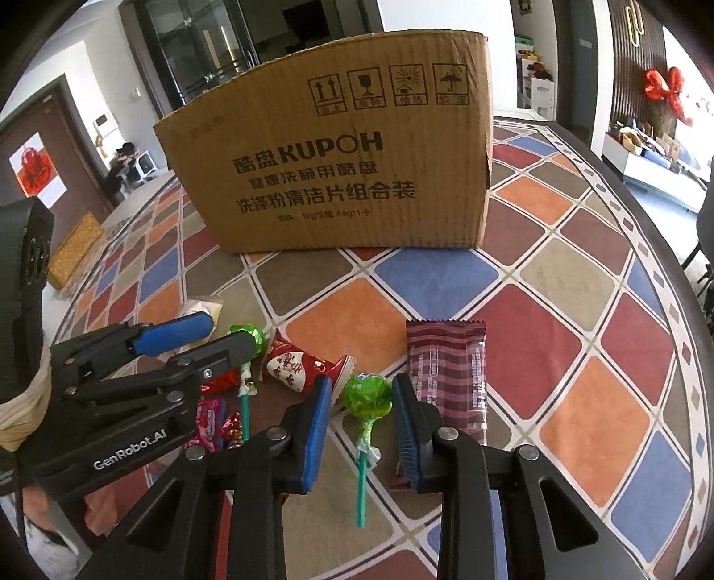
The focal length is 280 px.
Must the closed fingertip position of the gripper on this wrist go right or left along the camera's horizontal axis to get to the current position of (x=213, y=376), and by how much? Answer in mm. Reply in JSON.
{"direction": "left", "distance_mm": 72}

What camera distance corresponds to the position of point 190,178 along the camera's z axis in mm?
171

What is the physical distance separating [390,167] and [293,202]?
0.074m

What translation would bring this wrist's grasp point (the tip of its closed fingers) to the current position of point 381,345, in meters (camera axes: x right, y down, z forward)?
(0.011, -0.014, 0.032)

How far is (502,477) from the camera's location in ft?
0.196

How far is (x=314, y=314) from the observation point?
0.185 m

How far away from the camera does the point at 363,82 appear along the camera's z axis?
0.346 ft

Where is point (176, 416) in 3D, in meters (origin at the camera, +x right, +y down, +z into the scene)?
(-0.064, 0.038, 0.075)

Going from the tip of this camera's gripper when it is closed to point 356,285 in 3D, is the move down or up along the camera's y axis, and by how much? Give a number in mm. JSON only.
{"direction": "up", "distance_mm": 52}

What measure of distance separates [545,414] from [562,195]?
0.234 metres

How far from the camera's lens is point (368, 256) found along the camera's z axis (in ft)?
0.682

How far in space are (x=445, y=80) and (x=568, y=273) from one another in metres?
0.156

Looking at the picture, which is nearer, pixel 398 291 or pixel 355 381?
pixel 355 381

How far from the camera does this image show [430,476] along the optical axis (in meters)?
0.061

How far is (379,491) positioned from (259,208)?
202 millimetres

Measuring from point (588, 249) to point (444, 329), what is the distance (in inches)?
6.25

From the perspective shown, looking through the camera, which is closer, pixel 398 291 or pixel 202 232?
pixel 398 291

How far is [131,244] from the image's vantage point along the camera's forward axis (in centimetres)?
37.8

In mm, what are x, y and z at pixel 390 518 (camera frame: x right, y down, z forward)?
(14, 101, 102)

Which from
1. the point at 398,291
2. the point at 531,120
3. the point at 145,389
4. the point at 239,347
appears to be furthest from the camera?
the point at 531,120

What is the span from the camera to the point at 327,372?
0.138 m

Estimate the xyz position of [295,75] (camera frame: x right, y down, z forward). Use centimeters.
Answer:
(-3.5, -12.3, 10.5)

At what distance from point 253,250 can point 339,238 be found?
8.8 cm

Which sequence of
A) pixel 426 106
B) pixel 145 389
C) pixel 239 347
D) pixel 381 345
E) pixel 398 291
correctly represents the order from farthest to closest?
pixel 398 291 → pixel 381 345 → pixel 239 347 → pixel 426 106 → pixel 145 389

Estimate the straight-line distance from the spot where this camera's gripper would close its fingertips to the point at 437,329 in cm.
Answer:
5.2

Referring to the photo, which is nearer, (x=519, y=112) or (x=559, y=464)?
(x=559, y=464)

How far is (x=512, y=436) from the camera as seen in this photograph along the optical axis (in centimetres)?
11.3
